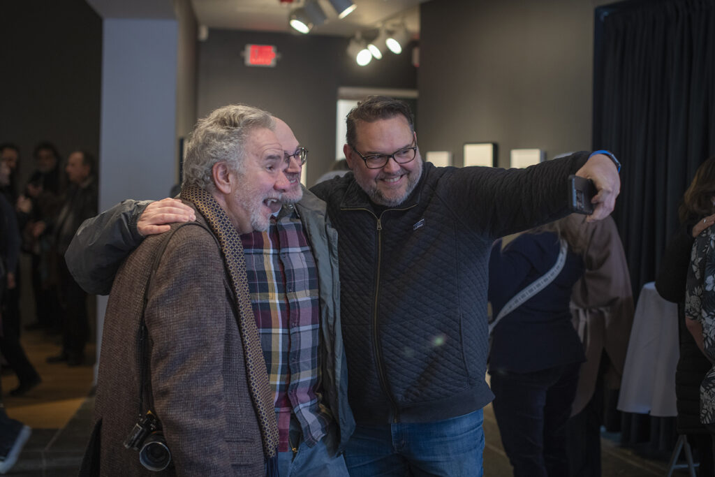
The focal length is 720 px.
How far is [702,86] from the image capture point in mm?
3877

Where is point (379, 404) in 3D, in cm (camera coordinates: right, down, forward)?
(6, 43, 189)

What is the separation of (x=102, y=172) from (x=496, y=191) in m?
3.77

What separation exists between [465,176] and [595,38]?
327 centimetres

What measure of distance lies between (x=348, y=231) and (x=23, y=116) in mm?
7223

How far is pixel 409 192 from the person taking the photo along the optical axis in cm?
191

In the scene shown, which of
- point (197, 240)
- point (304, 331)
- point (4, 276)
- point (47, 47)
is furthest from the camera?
point (47, 47)

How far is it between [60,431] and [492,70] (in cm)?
410

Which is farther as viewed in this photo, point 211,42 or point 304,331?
point 211,42

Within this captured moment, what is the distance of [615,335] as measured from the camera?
3.41 metres

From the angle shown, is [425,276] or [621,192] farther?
[621,192]

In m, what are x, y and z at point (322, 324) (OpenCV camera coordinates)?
(-0.09, 0.22, 1.81)

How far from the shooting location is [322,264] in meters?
1.83

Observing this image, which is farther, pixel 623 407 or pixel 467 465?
pixel 623 407

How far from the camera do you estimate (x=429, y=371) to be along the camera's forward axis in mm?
1858

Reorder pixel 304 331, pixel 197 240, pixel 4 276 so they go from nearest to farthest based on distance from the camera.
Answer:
pixel 197 240 → pixel 304 331 → pixel 4 276

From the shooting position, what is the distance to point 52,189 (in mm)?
6828

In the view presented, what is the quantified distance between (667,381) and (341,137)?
591 centimetres

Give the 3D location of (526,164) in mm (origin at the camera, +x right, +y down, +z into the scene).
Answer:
(1256, -551, 5383)

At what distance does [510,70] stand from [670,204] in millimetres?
2028

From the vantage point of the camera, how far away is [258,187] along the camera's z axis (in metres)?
1.71

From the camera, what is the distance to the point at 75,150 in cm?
803

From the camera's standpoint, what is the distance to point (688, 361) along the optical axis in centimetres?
263
